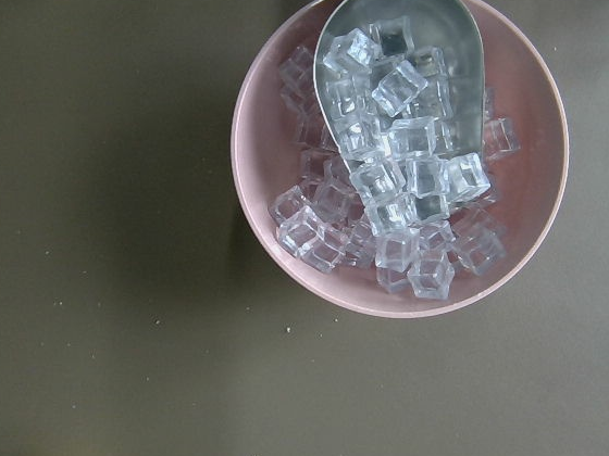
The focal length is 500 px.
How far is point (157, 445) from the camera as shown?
15.05 inches

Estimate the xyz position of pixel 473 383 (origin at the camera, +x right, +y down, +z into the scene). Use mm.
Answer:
(131, 121, 388)

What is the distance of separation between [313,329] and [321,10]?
0.741 feet

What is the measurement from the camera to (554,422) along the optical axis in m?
0.389

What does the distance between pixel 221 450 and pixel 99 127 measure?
262mm

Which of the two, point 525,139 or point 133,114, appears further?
point 133,114

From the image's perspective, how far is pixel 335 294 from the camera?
29.7 centimetres

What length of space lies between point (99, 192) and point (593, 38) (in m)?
0.405

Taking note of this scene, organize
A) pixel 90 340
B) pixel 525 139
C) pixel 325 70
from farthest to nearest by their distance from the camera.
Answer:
1. pixel 90 340
2. pixel 525 139
3. pixel 325 70

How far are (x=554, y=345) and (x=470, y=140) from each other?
0.194 m

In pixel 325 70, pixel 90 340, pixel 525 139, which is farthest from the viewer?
pixel 90 340

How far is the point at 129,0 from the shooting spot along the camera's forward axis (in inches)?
15.19

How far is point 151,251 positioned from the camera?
384 mm

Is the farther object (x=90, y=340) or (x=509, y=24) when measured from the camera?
(x=90, y=340)

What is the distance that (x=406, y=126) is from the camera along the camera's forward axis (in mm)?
293

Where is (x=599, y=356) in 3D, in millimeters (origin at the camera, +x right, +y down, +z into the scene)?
(232, 101, 390)

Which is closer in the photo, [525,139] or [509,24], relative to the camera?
[509,24]

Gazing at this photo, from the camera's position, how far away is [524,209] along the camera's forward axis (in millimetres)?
319

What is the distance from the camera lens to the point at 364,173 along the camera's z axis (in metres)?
0.303

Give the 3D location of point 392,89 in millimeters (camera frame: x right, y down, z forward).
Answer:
(52, -82, 294)

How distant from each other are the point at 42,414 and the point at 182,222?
6.97 inches

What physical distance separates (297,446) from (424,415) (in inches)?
3.96

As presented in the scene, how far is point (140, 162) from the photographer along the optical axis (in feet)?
1.263
